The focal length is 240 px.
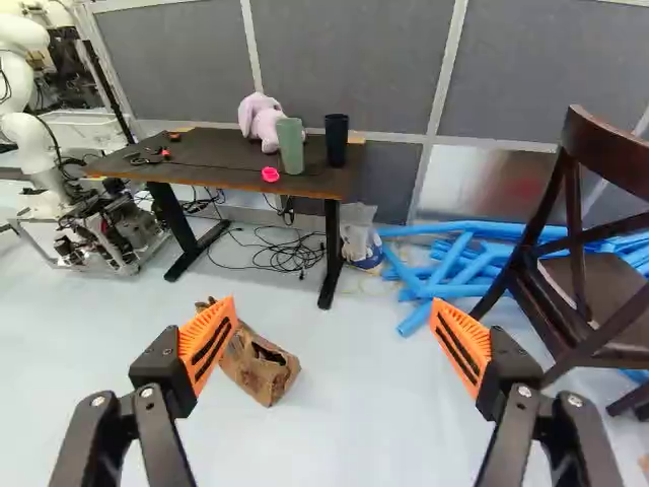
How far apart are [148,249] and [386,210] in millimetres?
1454

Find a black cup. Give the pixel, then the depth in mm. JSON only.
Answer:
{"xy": [337, 141], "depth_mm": 863}

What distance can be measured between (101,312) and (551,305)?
1876 millimetres

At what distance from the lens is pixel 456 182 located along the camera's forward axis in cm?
129.3

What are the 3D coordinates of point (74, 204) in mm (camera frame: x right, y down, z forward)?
(-1252, -241, 1133)

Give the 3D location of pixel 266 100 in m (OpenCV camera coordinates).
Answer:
(-0.305, -0.690, 1.082)

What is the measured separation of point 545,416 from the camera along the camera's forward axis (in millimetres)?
100

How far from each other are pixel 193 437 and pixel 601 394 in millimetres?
1538

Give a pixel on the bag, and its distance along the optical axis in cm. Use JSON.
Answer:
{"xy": [260, 362], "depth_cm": 74.5}

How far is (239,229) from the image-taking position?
5.699 ft

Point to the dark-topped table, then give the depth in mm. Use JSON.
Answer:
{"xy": [218, 166], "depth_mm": 935}

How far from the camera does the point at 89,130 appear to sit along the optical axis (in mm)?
1180

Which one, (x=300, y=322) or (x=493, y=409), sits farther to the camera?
(x=300, y=322)

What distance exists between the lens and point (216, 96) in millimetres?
1261

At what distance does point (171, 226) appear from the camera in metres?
1.30

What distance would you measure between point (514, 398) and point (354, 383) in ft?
3.15

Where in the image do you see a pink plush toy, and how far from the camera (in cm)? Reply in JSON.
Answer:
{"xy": [262, 119], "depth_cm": 101.8}

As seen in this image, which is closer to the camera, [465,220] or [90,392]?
[90,392]

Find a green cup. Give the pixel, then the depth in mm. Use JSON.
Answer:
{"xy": [292, 147], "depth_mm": 810}

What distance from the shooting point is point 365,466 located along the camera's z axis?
0.76 metres

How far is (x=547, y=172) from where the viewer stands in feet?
3.82

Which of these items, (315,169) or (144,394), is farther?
(315,169)
